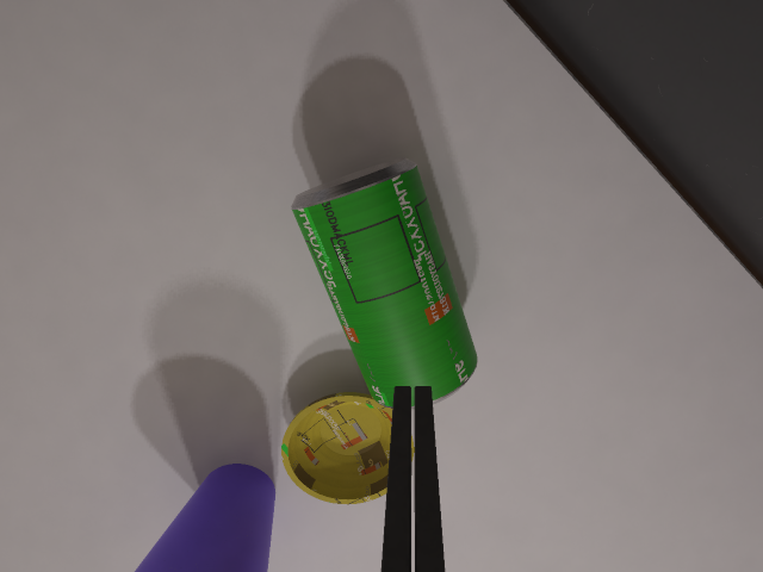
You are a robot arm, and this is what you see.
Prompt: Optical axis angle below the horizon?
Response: approx. 71 degrees

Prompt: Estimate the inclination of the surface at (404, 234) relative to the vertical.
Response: approx. 59 degrees

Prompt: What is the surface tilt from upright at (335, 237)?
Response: approx. 66 degrees

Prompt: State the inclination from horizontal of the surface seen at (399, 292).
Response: approx. 10 degrees

